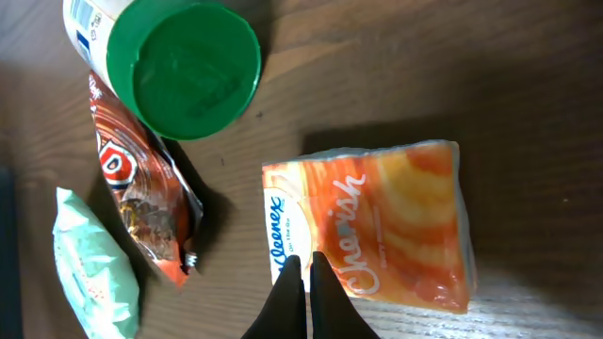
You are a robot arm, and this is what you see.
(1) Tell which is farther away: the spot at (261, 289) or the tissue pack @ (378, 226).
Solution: the spot at (261, 289)
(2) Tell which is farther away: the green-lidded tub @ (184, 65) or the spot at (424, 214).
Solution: the green-lidded tub @ (184, 65)
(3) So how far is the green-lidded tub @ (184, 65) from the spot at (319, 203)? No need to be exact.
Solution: 8 cm
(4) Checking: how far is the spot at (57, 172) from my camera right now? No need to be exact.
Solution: 33 cm
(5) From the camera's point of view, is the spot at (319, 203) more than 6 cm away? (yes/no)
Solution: yes
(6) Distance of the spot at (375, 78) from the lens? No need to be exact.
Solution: 13 cm
